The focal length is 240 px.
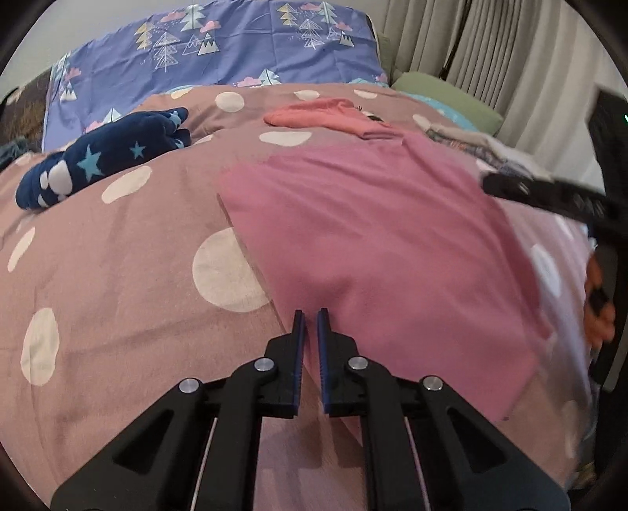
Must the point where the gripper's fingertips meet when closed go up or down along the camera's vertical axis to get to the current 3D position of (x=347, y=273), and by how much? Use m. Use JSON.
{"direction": "up", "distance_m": 0.024}

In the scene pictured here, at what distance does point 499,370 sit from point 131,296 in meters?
0.244

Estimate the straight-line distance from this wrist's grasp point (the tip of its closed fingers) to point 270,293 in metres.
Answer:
0.029

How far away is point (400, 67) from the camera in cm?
107.1

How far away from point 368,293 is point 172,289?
0.122 metres

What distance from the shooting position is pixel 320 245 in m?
0.153

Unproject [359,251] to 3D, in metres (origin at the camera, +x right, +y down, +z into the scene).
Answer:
(0.031, -0.002, 0.149)

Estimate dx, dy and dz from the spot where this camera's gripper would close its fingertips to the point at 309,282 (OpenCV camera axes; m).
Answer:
(0.000, -0.019, 0.005)

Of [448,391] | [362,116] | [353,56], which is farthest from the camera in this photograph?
[353,56]

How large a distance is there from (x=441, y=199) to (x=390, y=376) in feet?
0.539

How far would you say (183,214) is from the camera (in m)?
0.179

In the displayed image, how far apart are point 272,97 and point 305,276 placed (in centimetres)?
54.6

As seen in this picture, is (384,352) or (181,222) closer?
(384,352)

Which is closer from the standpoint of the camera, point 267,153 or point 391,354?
point 391,354

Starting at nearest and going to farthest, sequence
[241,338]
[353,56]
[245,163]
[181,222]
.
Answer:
[241,338] → [181,222] → [245,163] → [353,56]

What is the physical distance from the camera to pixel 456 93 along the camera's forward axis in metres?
0.733

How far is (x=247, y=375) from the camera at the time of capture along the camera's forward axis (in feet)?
0.235

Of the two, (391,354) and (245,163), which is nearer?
(391,354)

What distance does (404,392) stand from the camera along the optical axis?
2.69 inches

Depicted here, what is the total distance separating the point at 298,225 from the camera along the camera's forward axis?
0.162 m

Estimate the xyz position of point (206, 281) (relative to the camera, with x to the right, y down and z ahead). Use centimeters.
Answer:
(-6.7, 1.7, 14.5)

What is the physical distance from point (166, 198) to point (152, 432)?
198 millimetres

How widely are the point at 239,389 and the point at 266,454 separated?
0.061 m

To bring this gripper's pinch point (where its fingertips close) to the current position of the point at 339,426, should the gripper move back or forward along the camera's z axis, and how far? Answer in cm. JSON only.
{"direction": "back", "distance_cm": 3.1}

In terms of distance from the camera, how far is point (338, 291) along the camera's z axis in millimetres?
132

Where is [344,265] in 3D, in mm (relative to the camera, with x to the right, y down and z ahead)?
(20, 6, 142)

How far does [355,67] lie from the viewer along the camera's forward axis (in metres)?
0.842
